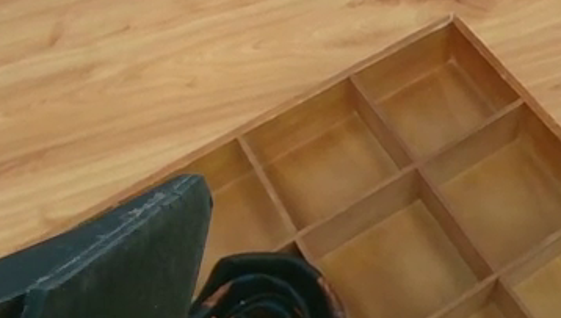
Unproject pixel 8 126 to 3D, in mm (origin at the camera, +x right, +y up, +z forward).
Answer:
(-201, 26, 553)

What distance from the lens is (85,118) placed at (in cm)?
54.2

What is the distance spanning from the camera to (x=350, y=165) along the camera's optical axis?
470 mm

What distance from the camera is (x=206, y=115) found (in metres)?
0.520

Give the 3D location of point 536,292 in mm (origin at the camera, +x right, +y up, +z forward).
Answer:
(156, -82, 398)

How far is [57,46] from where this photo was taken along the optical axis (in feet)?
1.924

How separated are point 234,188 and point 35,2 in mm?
277

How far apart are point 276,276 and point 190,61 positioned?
0.235 meters

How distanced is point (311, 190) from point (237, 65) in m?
0.131

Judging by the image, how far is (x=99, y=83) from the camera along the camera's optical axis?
1.826 feet

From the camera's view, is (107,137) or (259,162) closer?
(259,162)

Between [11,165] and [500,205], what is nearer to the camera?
[500,205]

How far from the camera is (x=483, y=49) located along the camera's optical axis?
441mm

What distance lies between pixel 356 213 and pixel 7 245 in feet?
0.797

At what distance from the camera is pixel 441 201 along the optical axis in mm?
416

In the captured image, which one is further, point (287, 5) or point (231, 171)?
point (287, 5)

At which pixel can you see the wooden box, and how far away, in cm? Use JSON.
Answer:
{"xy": [464, 187], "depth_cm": 44.2}

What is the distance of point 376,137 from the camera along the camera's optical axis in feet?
1.547
